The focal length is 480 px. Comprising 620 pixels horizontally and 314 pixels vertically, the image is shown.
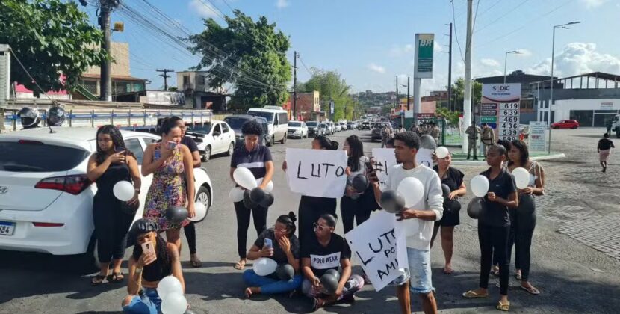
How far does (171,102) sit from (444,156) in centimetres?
3912

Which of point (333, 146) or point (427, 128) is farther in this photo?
point (427, 128)

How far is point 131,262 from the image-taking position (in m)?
3.95

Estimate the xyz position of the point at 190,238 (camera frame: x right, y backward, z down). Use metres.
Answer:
(-1.39, -5.55, 0.94)

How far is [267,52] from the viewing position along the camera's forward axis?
46.2 meters

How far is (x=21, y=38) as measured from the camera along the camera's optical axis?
38.6ft

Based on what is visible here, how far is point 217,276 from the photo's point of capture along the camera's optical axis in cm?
536

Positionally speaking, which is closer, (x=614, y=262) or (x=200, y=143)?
(x=614, y=262)

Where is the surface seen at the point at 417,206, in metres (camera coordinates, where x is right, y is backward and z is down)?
(0.84, -3.75, 0.39)

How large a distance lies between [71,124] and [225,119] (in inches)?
541

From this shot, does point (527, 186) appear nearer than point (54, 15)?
Yes

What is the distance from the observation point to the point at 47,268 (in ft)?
17.7

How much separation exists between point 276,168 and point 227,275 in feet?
35.5

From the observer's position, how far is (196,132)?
57.1 feet

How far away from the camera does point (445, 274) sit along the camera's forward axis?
18.6ft

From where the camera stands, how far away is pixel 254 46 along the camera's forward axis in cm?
4597

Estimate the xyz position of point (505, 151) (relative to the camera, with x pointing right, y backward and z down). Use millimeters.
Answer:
(1955, -4812, -56)

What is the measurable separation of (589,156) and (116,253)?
74.9 feet

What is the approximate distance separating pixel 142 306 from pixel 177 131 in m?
1.60

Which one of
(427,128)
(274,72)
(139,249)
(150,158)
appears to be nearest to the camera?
(139,249)

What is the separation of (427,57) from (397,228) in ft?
90.4

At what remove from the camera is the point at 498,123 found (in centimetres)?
1961

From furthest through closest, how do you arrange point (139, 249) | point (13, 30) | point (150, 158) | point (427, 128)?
point (427, 128), point (13, 30), point (150, 158), point (139, 249)
